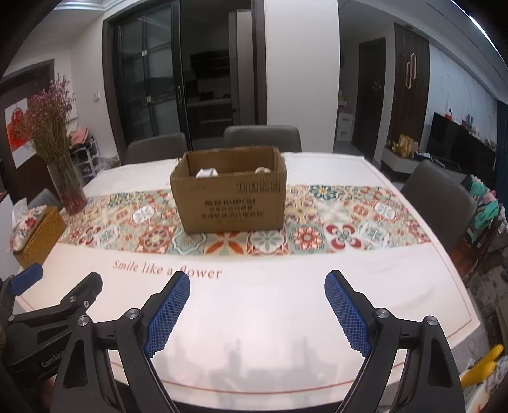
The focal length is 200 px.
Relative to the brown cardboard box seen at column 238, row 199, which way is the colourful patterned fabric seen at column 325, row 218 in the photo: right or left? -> right
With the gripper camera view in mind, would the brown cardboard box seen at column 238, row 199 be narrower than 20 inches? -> Yes.
